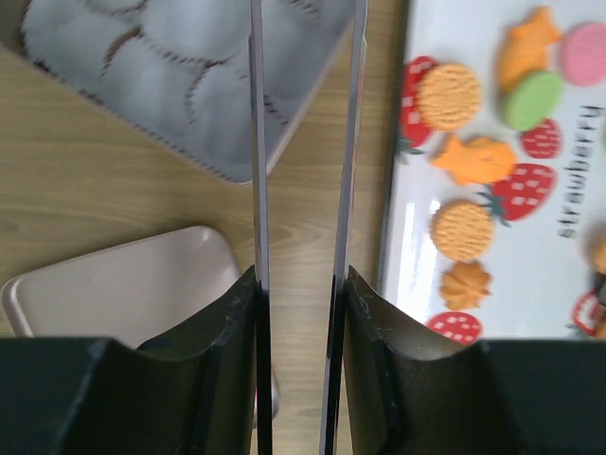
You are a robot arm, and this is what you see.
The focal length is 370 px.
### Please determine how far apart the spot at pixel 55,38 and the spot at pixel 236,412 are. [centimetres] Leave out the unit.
26.8

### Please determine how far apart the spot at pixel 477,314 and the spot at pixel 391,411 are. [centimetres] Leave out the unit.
29.6

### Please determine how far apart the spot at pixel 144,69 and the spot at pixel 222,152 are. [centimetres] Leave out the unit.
7.4

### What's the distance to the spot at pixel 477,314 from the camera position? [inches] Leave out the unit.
12.6

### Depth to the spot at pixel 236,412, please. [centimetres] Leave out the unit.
8.8

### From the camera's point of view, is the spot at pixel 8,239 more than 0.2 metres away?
yes

